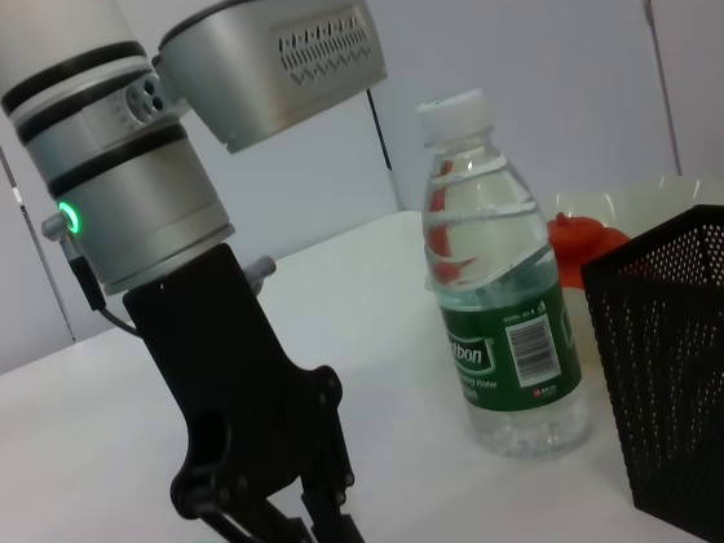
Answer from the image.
A grasp on the bottle @ (502, 310) requires a jaw opening of about sixty millimetres.
Seen from the camera, the fruit plate @ (648, 198) lies at a depth of five hundred sixty-seven millimetres.
In real life, the bottle @ (502, 310) is about one hundred seventy-eight millimetres long.
The z-distance from the camera to the bottle @ (502, 310) is three hundred sixty-four millimetres.
